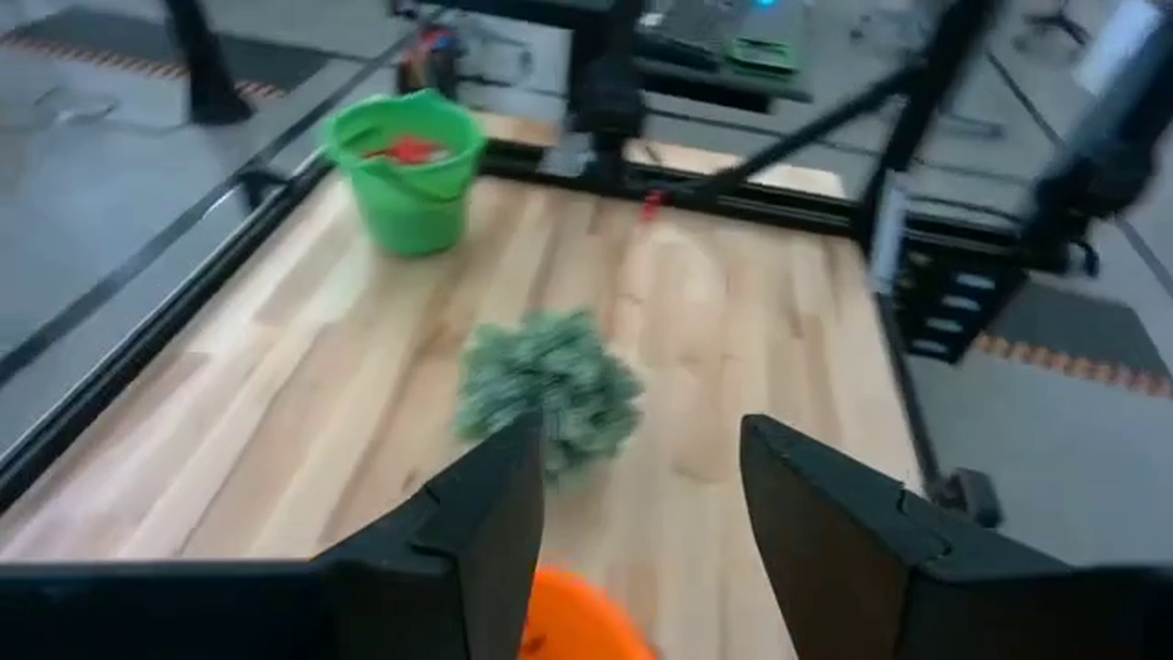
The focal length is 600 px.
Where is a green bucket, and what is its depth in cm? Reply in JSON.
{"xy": [407, 169], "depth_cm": 57.4}
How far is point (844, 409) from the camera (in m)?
0.595
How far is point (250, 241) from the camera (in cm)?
66.6
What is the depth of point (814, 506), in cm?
7.8
